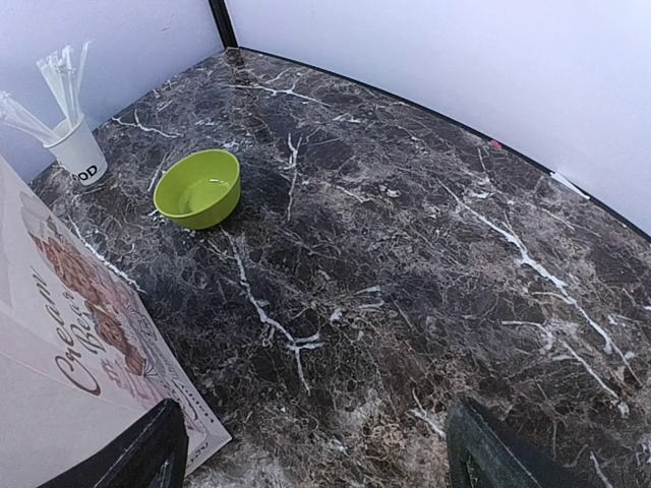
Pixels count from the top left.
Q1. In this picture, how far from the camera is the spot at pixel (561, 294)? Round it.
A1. 29 cm.

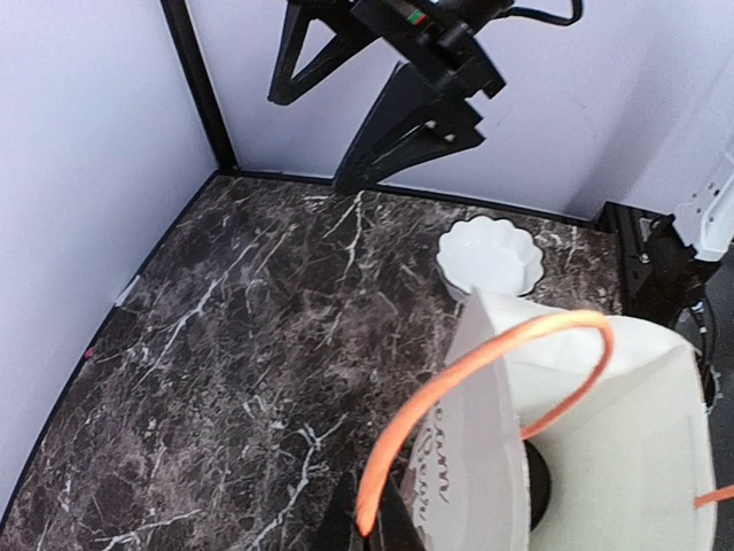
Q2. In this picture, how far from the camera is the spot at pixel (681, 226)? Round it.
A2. 31 cm.

